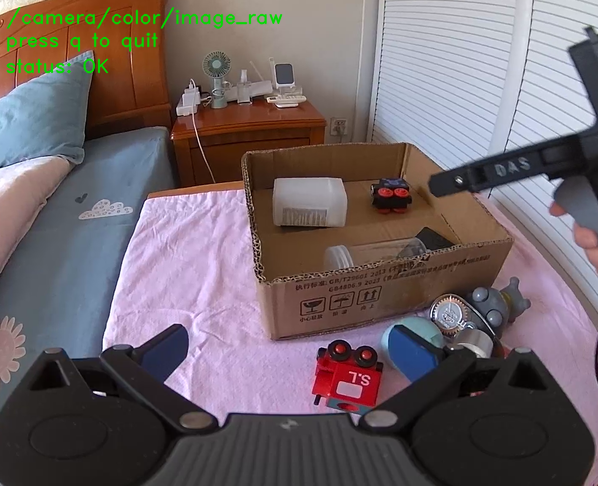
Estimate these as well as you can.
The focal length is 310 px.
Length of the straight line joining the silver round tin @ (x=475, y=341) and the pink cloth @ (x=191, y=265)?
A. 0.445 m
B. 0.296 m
B
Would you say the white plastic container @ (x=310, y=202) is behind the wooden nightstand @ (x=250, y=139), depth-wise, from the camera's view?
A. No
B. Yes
A
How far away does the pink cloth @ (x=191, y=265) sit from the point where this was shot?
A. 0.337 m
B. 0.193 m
A
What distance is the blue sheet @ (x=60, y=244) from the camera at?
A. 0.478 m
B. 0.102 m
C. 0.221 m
A
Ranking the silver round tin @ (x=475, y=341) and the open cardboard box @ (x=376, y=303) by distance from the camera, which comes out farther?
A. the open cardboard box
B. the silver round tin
A
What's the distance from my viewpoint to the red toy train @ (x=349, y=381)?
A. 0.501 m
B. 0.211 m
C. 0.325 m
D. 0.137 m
B
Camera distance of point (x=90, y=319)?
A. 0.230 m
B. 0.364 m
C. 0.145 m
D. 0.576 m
B
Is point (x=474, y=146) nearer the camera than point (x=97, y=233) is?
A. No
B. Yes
A
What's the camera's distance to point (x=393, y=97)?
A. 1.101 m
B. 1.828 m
A
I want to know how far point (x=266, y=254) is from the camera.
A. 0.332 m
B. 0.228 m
A
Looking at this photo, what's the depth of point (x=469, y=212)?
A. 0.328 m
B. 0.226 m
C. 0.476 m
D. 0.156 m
A
